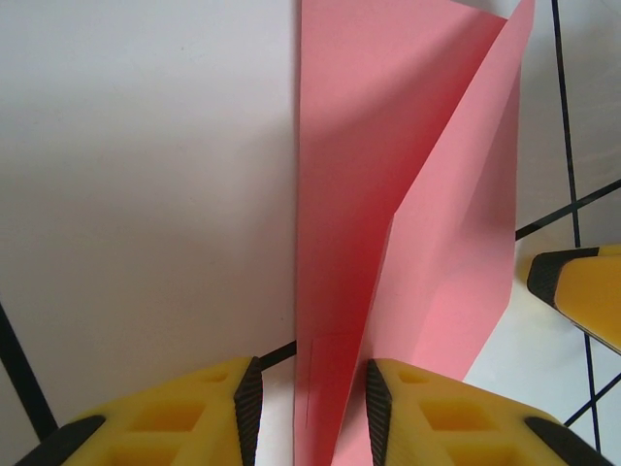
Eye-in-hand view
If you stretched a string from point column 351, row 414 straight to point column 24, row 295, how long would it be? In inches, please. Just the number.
3.3
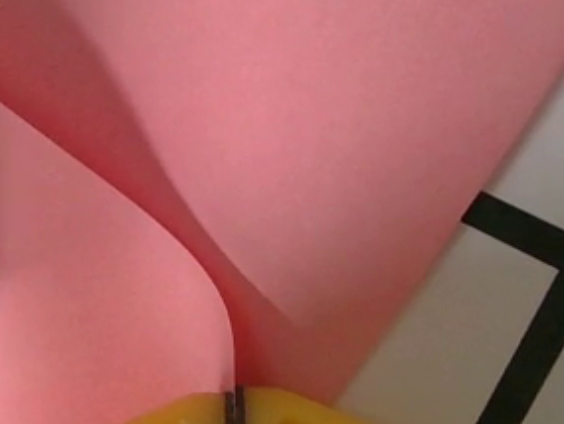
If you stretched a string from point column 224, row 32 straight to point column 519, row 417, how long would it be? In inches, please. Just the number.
2.1
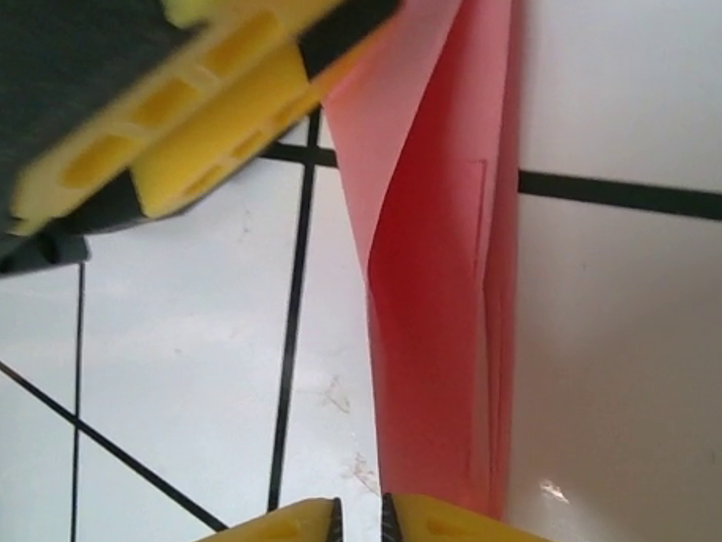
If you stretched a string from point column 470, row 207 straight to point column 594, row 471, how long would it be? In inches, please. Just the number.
1.9
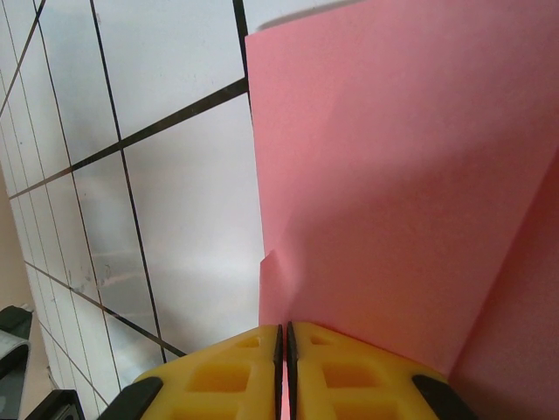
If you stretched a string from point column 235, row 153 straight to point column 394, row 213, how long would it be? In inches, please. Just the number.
2.1
